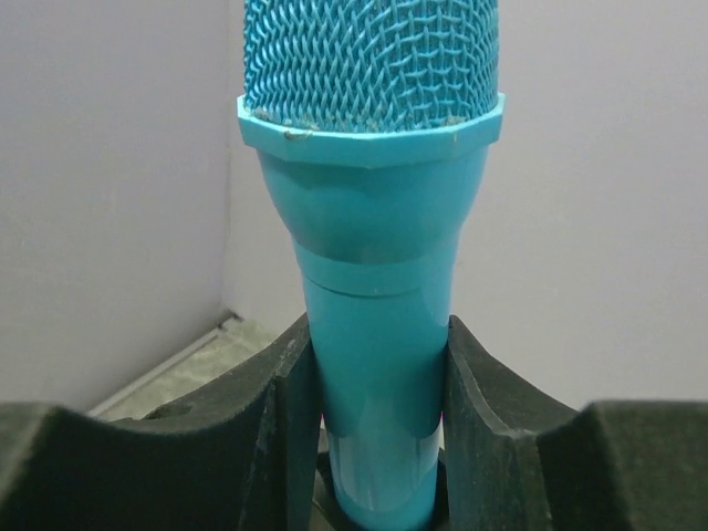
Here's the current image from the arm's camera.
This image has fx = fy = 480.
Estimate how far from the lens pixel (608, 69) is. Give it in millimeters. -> About 356 millimeters.
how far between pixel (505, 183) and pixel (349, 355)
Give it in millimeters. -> About 367 millimeters.
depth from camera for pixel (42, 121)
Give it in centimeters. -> About 41.7 centimeters.
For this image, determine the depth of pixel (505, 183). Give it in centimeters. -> About 43.3 centimeters.
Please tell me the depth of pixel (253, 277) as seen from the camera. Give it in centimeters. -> About 67.6 centimeters.
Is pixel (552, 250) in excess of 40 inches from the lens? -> No.
